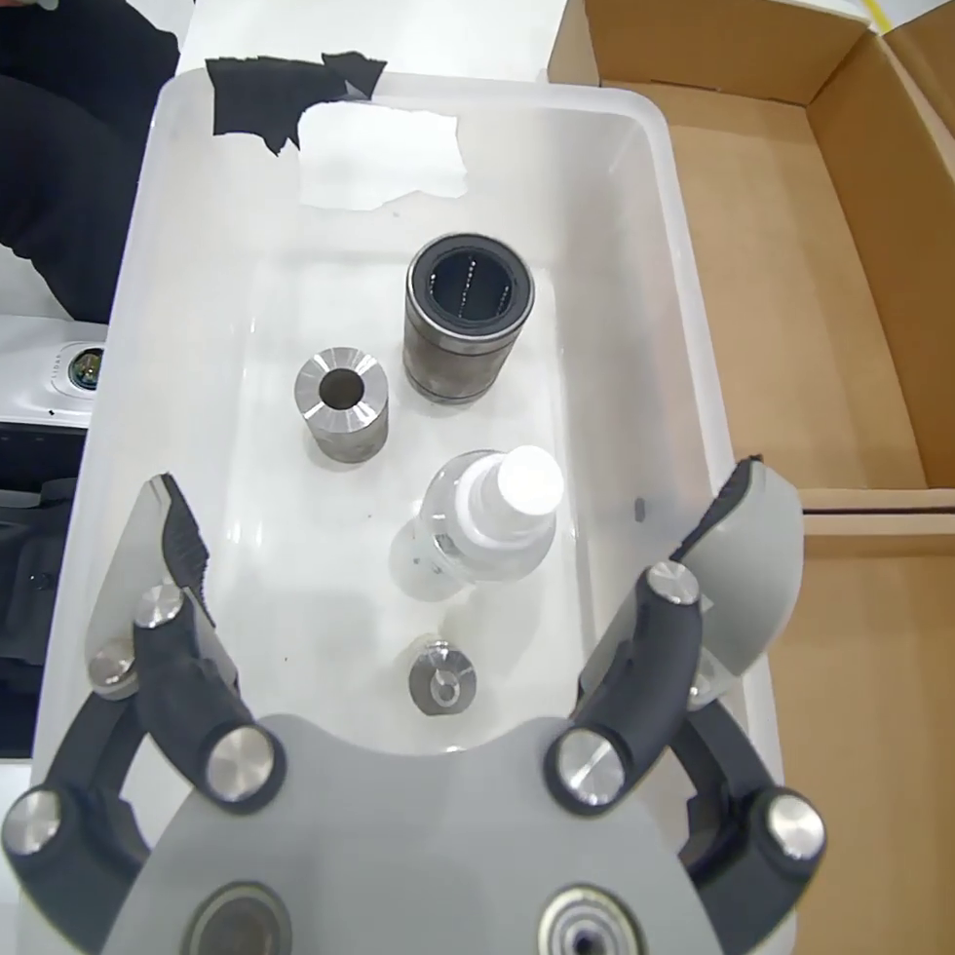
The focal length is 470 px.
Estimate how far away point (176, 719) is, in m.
0.07
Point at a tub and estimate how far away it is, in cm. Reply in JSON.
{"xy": [131, 338], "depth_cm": 14.8}
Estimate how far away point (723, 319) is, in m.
0.27
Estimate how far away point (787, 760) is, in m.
0.20
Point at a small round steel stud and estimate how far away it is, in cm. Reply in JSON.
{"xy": [439, 678], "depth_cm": 16.0}
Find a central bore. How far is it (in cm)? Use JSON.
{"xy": [342, 401], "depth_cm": 19.7}
